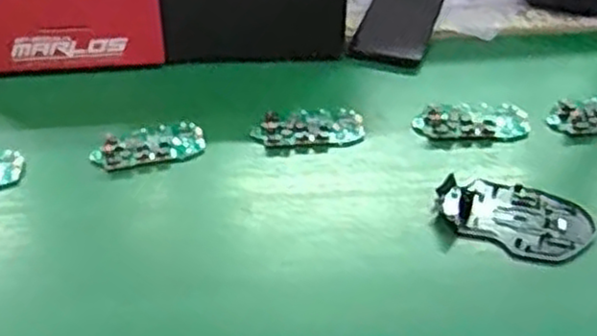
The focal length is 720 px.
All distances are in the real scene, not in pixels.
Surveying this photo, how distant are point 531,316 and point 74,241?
34.8 cm

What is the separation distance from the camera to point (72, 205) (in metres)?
0.589

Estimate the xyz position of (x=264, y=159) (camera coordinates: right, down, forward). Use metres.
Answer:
(-0.030, -0.007, 0.631)

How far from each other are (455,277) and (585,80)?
291 mm

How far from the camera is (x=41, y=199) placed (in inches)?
23.42

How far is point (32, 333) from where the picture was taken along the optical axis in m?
0.499

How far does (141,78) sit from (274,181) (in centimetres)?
20.2

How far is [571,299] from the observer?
0.529m

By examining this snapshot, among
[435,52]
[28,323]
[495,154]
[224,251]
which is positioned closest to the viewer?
[28,323]

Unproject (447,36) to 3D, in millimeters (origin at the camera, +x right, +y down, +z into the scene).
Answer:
(153, -136, 765)

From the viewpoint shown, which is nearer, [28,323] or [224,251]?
[28,323]

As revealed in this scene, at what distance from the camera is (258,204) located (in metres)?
0.595

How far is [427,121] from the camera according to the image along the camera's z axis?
2.164 feet

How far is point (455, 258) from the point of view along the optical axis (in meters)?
0.563

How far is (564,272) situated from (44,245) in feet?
1.309

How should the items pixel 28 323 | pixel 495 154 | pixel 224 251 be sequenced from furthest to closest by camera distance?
1. pixel 495 154
2. pixel 224 251
3. pixel 28 323

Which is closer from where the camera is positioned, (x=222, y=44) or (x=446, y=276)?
(x=446, y=276)

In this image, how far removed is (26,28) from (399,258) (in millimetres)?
414

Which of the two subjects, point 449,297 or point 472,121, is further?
point 472,121

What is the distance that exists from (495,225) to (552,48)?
0.269 m

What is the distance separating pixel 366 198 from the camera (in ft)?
1.983

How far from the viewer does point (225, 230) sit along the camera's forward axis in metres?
0.575

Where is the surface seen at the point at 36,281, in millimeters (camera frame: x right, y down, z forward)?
(-200, 87, 533)
